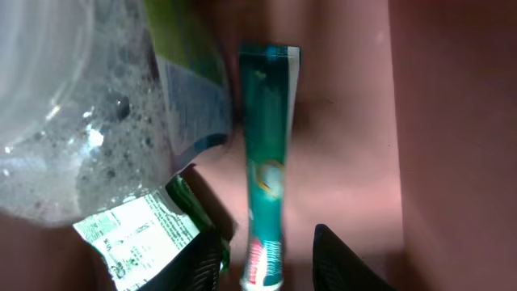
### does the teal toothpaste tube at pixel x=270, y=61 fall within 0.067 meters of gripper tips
No.

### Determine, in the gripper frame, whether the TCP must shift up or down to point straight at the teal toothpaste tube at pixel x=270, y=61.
Up.

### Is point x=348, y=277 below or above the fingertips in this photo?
Below.

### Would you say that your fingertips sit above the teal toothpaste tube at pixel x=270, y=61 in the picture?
No.

